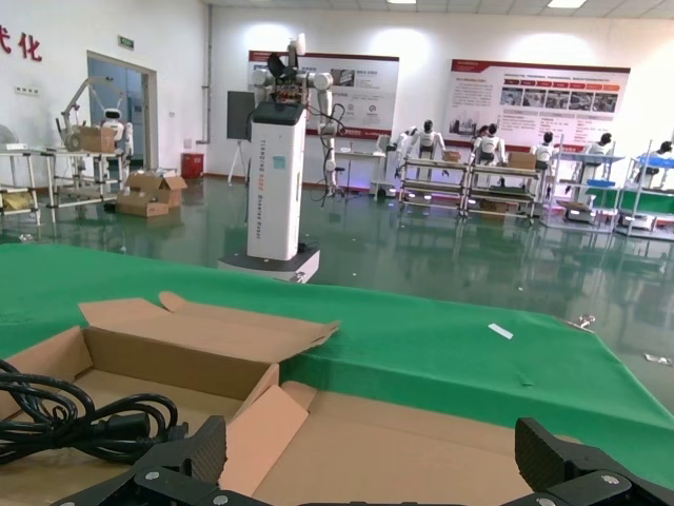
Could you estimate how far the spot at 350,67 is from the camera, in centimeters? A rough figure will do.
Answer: about 626 cm
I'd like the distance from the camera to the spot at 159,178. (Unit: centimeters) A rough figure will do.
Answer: about 490 cm
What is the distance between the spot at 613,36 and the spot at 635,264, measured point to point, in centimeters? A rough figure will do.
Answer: about 350 cm
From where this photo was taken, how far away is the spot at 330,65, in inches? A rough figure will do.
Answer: about 248 in
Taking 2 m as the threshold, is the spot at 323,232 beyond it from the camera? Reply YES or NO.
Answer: YES
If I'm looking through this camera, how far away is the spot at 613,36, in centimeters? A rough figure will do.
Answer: about 564 cm
